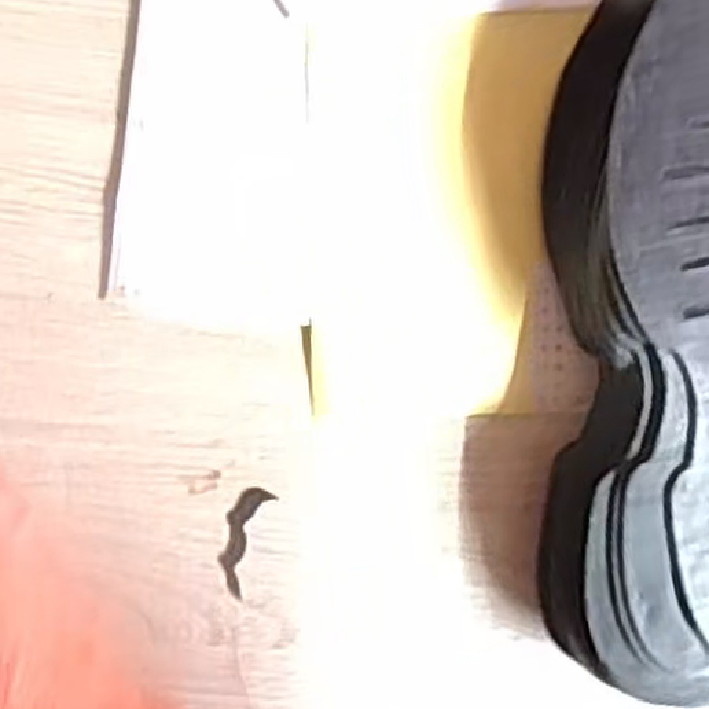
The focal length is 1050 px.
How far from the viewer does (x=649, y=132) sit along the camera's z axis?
17.26 inches

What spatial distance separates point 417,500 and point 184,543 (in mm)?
105

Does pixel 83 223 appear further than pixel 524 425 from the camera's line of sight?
No

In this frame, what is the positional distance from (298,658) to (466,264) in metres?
0.186

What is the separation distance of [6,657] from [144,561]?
0.554 feet

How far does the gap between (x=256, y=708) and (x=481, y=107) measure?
279mm

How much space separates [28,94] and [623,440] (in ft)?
0.953

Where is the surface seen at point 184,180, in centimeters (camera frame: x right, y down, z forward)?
(-7.3, -7.5, 44.6)

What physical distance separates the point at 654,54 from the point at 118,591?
314 millimetres

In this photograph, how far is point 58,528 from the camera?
442 mm

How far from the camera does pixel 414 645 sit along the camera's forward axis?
1.585 feet

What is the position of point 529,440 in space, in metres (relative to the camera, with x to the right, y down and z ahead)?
(0.079, 0.038, 0.492)

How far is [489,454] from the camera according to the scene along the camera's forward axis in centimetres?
48.7

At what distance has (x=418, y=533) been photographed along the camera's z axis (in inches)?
18.95

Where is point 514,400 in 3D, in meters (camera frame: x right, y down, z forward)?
(0.072, 0.020, 0.487)

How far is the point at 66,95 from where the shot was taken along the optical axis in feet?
1.442

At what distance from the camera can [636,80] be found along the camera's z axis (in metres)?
0.435

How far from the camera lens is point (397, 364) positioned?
47.3 centimetres

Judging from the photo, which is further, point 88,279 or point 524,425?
point 524,425

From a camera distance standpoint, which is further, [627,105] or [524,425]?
[524,425]

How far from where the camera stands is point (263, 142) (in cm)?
45.2
